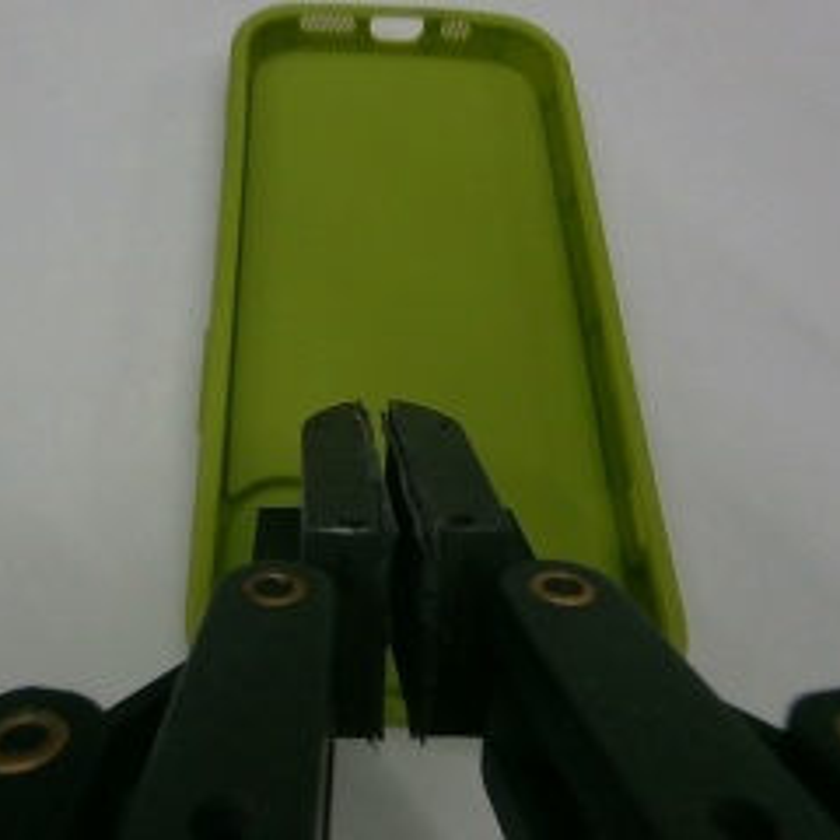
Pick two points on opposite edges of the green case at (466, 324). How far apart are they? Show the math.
Physical size ≈ 7.9 cm
Edges: (211, 317), (621, 329)
Apparent size = √((621 − 211)² + (329 − 317)²) = 410 px
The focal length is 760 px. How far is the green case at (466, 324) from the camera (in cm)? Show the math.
Depth = focal length × physical size ÷ apparent size = 760 × 7.9 ÷ 410 = 14.6 cm
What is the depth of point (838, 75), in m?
0.193
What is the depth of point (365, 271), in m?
0.154
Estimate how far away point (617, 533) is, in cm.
13.2
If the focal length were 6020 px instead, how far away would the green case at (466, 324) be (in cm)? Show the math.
Depth = focal length × physical size ÷ apparent size = 6020 × 7.9 ÷ 410 = 116.0 cm
